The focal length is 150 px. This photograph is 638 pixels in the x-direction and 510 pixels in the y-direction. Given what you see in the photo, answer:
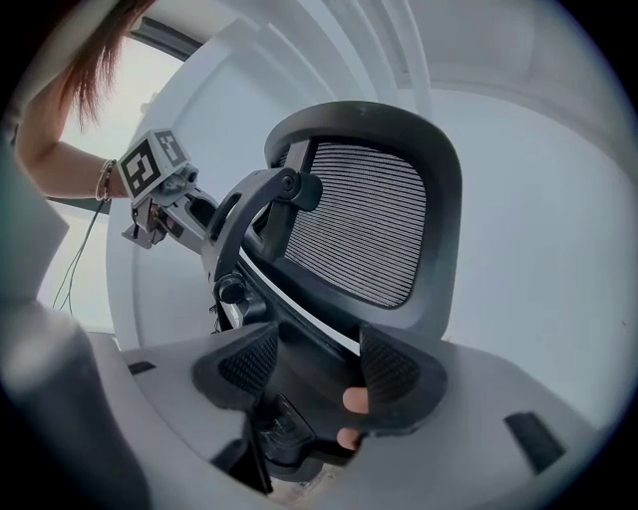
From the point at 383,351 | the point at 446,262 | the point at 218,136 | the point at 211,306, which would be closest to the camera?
the point at 383,351

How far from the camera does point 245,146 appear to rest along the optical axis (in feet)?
1.660

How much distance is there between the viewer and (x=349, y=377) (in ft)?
0.264

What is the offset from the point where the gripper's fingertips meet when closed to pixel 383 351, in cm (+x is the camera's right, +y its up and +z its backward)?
(3.9, 0.1, 4.0)

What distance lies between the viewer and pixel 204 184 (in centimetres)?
46.6

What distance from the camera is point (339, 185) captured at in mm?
118

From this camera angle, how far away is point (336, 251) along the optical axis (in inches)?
4.67

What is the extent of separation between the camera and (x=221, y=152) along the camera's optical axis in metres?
0.455

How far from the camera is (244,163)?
537 millimetres

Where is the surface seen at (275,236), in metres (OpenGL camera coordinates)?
(-0.038, 0.013, -0.124)

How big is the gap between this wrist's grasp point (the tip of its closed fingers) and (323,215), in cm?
8.4

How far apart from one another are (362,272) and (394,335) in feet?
0.170

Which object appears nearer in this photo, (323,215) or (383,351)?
(383,351)

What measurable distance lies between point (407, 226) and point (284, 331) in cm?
12.0

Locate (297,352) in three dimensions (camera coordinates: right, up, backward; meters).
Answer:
(-0.016, -0.072, -0.095)

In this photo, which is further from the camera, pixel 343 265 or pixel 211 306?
pixel 211 306

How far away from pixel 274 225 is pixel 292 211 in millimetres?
19

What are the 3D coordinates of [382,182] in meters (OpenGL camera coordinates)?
(0.049, 0.054, -0.108)

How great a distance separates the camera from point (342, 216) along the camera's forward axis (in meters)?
0.117

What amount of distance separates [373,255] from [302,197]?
0.237 feet

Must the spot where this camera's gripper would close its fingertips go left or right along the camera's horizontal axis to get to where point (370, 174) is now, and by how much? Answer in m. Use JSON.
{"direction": "right", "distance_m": 0.047}

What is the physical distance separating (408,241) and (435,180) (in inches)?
2.11

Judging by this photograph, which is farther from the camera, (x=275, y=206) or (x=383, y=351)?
(x=275, y=206)

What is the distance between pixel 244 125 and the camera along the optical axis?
18.00 inches

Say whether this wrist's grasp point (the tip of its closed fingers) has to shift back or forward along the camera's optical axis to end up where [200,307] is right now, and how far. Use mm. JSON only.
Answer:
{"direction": "forward", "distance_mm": 515}

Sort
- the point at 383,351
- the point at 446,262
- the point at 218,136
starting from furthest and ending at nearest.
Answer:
the point at 218,136 → the point at 446,262 → the point at 383,351

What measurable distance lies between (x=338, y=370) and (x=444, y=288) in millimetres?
100
